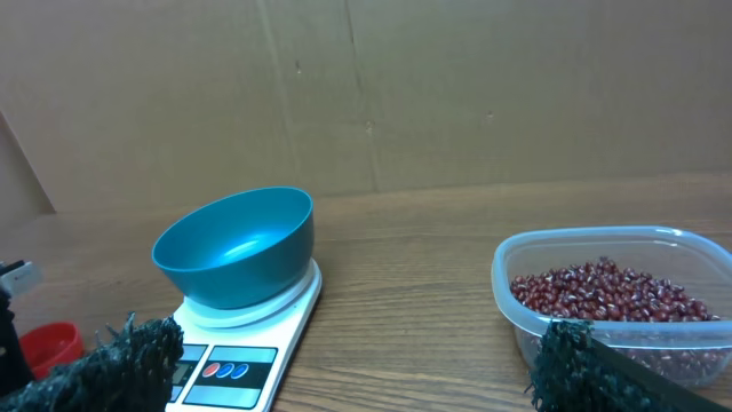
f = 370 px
Relative to the gripper, the bowl at (217, 272) is on the left.
To align with the gripper, the white scale at (240, 341) must be shifted in the image frame to the right.
The way the white scale at (240, 341) must go, vertically in the frame, to land at the bowl at (217, 272) is up.
